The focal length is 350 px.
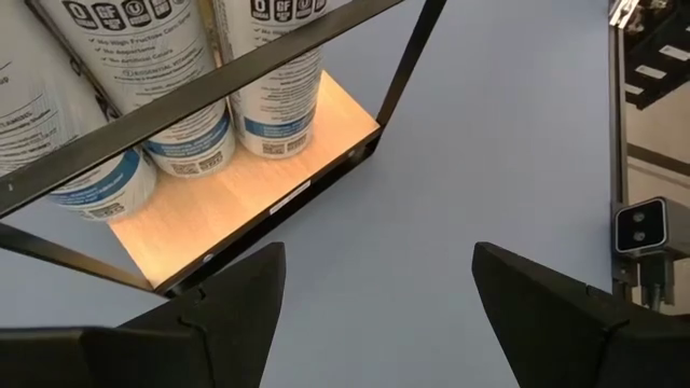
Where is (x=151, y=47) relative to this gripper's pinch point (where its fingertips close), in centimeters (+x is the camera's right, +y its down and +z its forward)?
(-8.8, -7.8, 2.8)

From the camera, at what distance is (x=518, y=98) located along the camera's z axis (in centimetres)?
38.6

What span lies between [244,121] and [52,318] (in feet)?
0.611

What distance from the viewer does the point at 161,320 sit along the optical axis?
0.060m

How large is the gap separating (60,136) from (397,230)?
0.235m

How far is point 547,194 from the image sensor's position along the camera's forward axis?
348 mm

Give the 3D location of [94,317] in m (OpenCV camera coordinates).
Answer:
(-0.175, 0.083, 0.238)

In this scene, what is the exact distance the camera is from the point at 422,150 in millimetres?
341

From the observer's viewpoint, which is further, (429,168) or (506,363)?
(429,168)

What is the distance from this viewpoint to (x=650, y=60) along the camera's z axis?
545 mm

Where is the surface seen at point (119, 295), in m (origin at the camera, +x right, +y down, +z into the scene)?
(-0.163, 0.070, 0.246)

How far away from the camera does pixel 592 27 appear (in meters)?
0.453

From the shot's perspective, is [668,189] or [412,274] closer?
[412,274]

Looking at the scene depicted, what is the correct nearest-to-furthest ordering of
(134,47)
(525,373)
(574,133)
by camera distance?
(525,373)
(134,47)
(574,133)

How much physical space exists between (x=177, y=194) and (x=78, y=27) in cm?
13.1

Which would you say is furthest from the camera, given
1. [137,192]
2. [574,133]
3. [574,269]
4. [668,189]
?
[668,189]

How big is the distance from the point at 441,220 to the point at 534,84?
0.701 feet

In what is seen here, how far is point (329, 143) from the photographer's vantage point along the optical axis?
27.8cm

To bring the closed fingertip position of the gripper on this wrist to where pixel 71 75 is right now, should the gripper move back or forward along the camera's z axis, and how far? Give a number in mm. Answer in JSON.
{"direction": "forward", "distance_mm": 26}

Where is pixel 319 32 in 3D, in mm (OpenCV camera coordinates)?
(-10, -60, 127)

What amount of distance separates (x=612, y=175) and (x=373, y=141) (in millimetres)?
258

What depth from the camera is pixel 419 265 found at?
0.974 ft

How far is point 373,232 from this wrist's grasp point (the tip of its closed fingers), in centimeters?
19.2

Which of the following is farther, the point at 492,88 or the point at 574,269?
the point at 492,88

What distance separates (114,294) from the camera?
9.67 inches

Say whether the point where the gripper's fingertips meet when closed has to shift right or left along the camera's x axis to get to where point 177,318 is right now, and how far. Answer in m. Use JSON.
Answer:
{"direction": "left", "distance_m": 0.040}

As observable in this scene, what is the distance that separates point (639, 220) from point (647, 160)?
4.261ft
